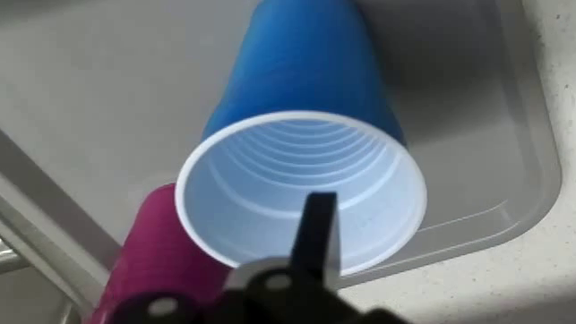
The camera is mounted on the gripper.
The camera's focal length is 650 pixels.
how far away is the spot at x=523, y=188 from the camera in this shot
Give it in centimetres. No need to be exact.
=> Approximately 40 cm.
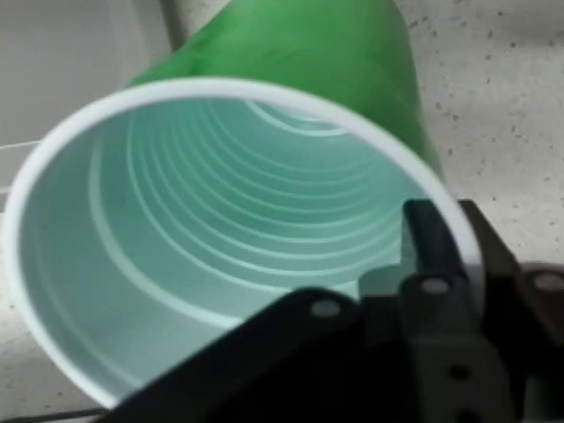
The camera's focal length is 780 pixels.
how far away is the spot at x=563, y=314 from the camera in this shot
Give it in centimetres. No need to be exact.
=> Approximately 12 cm.
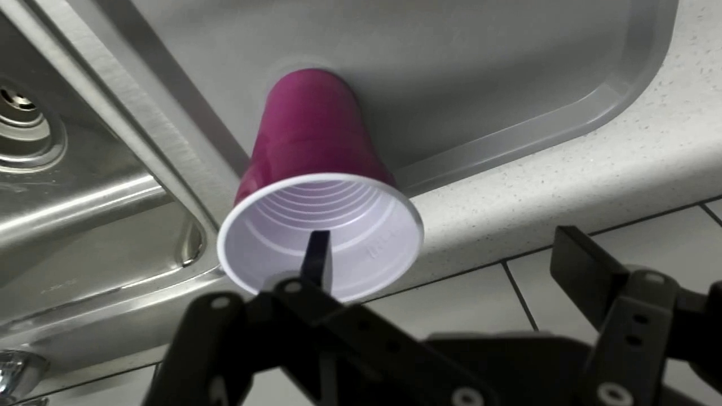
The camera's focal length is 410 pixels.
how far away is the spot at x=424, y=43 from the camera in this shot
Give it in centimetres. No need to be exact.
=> Approximately 25 cm.
